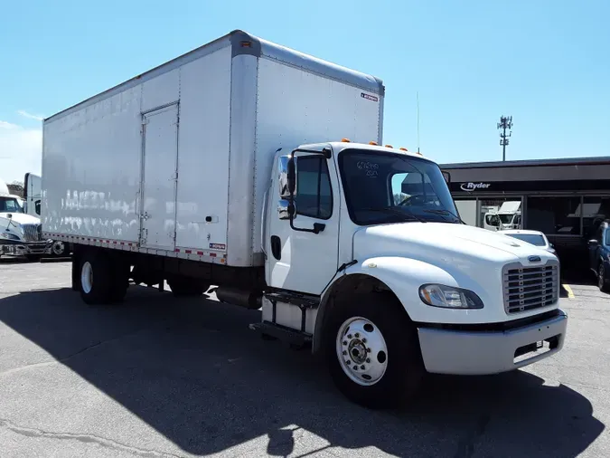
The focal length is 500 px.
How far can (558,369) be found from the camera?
19.0 ft

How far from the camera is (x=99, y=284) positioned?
30.3 ft

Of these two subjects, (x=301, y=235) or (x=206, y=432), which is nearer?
(x=206, y=432)

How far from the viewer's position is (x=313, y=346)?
4.84 metres

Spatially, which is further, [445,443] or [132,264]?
[132,264]

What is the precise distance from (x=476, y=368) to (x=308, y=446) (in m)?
1.44

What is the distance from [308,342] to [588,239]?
14.6 metres

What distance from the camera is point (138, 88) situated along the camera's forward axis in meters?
7.78

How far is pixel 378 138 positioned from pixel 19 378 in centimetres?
538

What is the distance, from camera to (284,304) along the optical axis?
5352 millimetres

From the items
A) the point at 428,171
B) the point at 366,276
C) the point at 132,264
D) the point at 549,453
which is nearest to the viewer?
the point at 549,453

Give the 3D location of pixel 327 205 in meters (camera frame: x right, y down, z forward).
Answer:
(0.23, -0.23, 5.01)

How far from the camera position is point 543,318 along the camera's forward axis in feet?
15.0

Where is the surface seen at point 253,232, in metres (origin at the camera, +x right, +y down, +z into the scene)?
(-0.60, 0.04, 5.76)

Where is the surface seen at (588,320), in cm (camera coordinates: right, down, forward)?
(509, 165, 892)

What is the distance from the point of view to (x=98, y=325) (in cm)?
774

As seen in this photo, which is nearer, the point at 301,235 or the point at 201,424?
the point at 201,424

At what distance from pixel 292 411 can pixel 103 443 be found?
1.55 m

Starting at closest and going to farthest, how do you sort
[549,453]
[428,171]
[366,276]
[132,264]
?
[549,453], [366,276], [428,171], [132,264]

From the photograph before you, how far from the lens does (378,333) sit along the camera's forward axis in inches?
170

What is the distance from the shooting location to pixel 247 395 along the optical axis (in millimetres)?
4777

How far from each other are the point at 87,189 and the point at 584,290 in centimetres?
1224

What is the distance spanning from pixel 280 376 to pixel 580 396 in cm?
301
